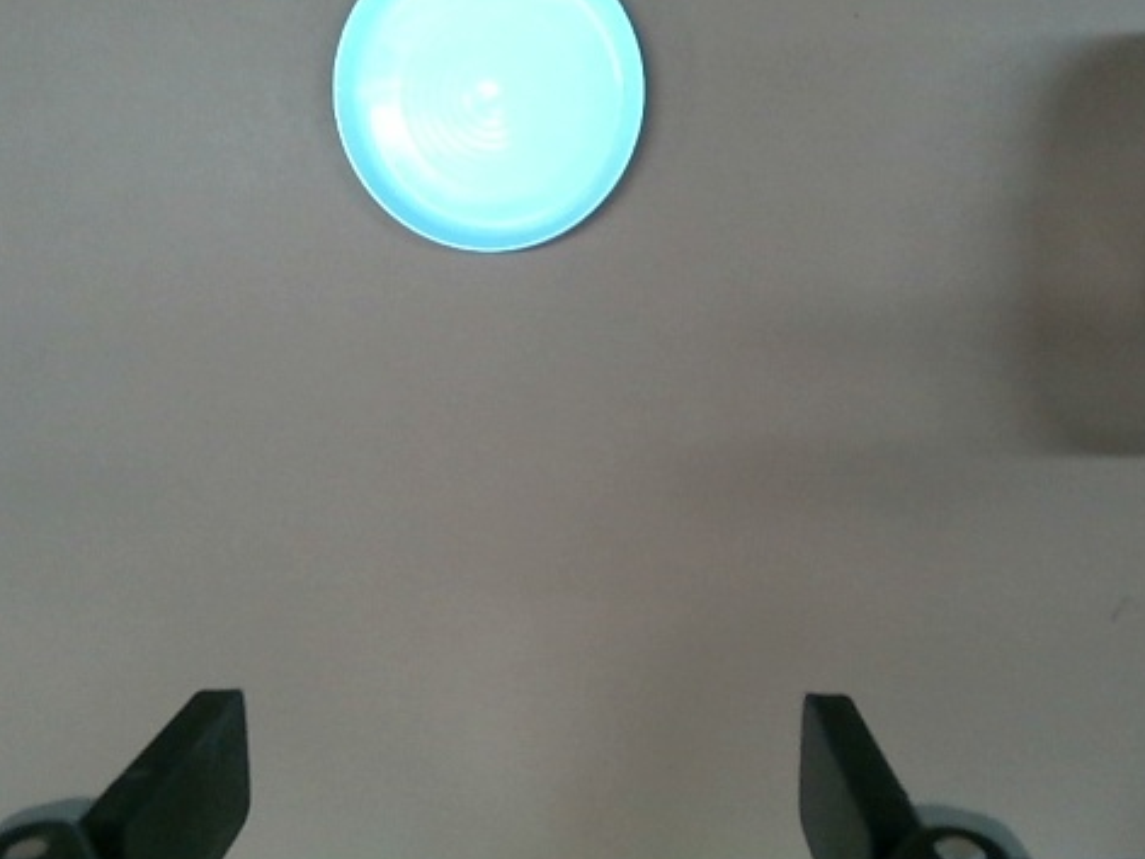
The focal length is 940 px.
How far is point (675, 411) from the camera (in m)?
0.605
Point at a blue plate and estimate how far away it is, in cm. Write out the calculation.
Position in the image: (486, 71)
Edge pixels: (335, 89), (644, 89)
Size in pixels = 644 − 335 = 309 px
Physical size ≈ 18.4 cm
Depth = focal length × physical size ÷ size in pixels = 940 × 18.4 ÷ 309 = 56.0 cm
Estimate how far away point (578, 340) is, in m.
0.598
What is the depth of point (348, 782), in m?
0.665
